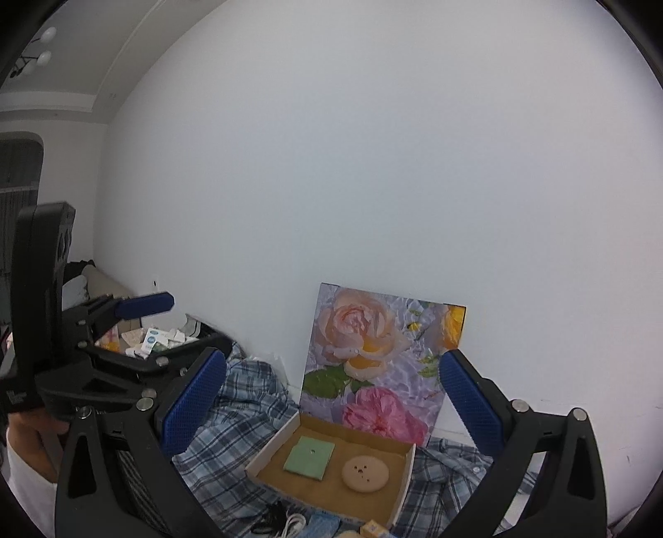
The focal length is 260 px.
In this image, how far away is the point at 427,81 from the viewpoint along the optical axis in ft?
1.267

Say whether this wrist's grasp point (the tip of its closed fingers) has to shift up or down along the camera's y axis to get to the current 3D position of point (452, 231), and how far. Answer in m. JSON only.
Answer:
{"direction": "up", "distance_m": 0.115}

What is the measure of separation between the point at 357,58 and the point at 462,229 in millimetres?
472

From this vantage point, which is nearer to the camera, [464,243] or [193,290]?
[464,243]

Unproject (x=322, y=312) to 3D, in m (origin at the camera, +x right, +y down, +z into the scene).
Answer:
(-0.014, 0.079, 0.538)

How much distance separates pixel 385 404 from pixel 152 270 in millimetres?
1102

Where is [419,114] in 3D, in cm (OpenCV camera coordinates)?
(18.2, -32.3, 41.0)

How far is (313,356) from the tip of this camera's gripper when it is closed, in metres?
0.430

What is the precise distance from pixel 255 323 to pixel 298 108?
0.582 meters

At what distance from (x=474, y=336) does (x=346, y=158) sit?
1.450 feet

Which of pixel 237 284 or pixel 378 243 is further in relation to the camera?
pixel 237 284

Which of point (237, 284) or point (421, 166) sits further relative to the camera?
point (237, 284)

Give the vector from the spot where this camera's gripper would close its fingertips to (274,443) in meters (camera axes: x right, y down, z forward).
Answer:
(-0.098, 0.266, 0.248)

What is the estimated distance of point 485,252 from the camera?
0.392 m

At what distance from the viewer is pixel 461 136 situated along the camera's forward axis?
38.1 centimetres

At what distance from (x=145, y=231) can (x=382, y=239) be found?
3.634 ft

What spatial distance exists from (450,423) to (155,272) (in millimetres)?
1217

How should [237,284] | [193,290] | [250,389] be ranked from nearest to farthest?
1. [250,389]
2. [237,284]
3. [193,290]

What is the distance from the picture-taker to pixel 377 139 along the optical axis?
46.1cm

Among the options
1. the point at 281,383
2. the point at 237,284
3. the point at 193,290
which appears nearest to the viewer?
the point at 281,383

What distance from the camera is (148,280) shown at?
39.85 inches

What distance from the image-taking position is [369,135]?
18.42 inches

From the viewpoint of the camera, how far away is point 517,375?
1.218 feet

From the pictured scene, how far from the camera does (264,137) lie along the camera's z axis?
0.594m

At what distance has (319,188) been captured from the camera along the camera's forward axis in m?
0.537

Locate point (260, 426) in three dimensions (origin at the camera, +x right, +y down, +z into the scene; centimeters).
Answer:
(-14.1, 31.6, 44.8)

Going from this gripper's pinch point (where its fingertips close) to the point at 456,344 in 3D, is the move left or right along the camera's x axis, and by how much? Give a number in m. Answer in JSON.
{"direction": "right", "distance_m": 0.223}
